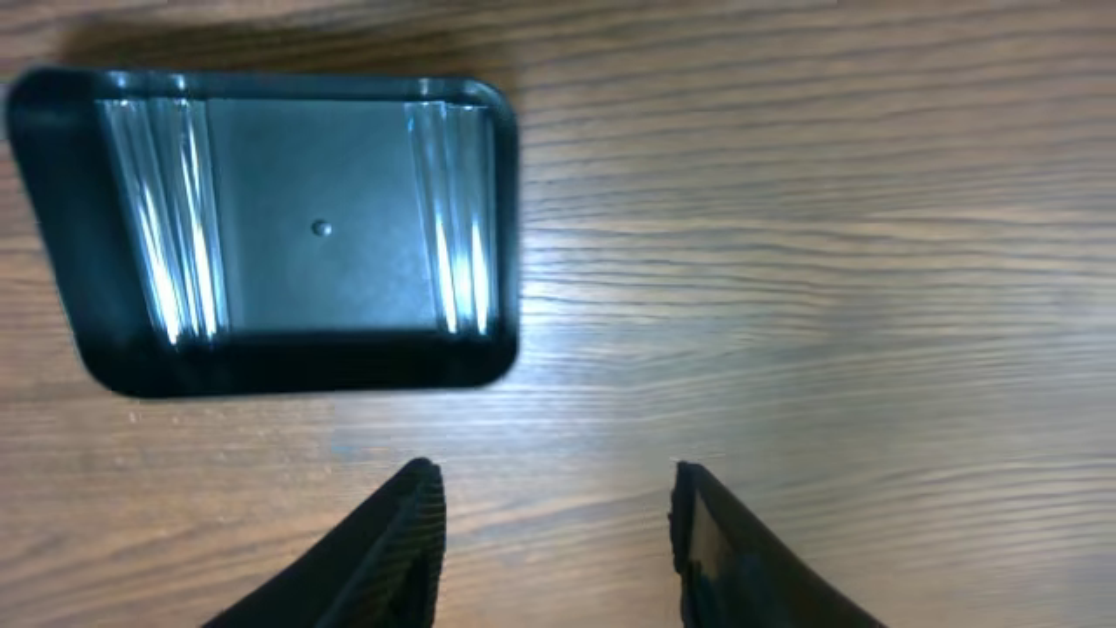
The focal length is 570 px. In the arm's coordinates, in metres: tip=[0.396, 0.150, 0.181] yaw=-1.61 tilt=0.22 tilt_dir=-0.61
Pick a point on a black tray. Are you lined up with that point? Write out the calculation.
Black tray: at (314, 227)
Spot straight below the gripper: (516, 272)
Error right in the picture ~ -0.094 m
Error up in the picture ~ 0.017 m
Picture right, in the arm's axes = (cos(yaw), sin(yaw)) = (cos(-1.61), sin(-1.61)) = (-0.039, -0.999)
Picture up, in the arm's axes = (-sin(yaw), cos(yaw)) = (0.999, -0.039)
Move = error right * picture right + error up * picture up = -0.094 * (-0.039, -0.999) + 0.017 * (0.999, -0.039) = (0.021, 0.093) m
Goal = tip + move = (0.396, 0.150) + (0.021, 0.093) = (0.417, 0.243) m
Distance to move = sqrt(0.021**2 + 0.093**2) = 0.095 m
Lined up (within 0.02 m)? 0.095 >= 0.02, so no
